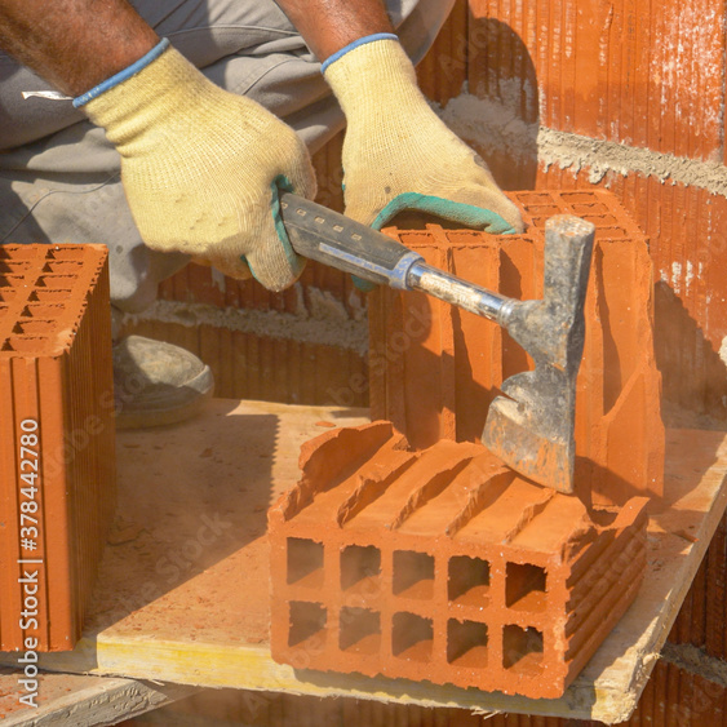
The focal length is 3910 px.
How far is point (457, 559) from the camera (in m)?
3.060
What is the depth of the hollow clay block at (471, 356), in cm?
334.2
